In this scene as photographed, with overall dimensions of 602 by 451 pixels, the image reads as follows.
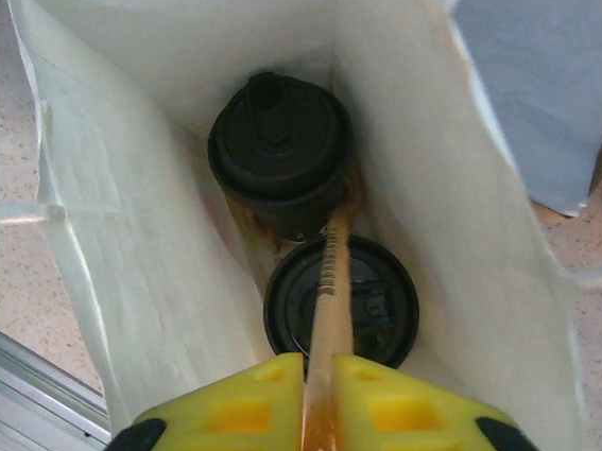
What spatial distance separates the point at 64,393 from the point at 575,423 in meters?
0.400

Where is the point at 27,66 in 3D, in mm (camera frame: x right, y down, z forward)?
(-81, -47, 124)

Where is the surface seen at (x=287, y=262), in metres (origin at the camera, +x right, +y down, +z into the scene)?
(-0.008, 0.021, 0.233)

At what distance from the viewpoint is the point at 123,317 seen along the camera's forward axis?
14.0 cm

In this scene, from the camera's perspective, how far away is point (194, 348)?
0.184 metres

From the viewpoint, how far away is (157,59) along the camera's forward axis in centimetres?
19.6

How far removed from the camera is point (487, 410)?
0.065 meters

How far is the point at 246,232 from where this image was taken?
33.7cm

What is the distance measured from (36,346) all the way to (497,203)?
406 millimetres

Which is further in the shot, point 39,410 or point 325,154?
point 39,410

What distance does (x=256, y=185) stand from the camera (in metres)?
0.233

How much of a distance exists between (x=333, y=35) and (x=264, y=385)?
205 millimetres

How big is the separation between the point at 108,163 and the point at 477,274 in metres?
0.149

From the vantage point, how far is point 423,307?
0.247 meters

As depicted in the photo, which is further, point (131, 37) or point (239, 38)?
point (239, 38)

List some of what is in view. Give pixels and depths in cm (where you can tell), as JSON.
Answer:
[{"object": "white paper bag", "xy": [131, 228], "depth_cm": 16.5}, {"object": "thin brown cardboard handle strip", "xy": [331, 270]}]

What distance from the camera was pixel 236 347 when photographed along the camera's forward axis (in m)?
0.236
